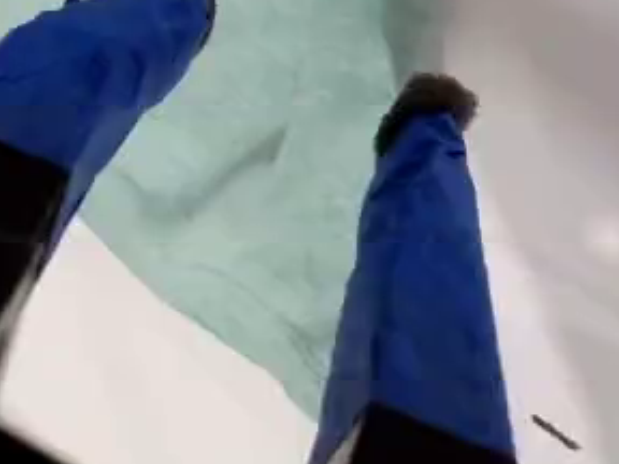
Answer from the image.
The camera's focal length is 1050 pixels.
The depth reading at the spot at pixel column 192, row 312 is 0.37 m.
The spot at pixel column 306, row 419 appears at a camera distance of 0.36 m.
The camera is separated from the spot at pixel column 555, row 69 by 0.28 m.
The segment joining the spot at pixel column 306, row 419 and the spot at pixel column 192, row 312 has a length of 0.06 m.
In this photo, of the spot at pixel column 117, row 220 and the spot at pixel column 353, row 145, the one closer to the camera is the spot at pixel column 353, row 145.
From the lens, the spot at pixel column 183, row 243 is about 0.37 m away.
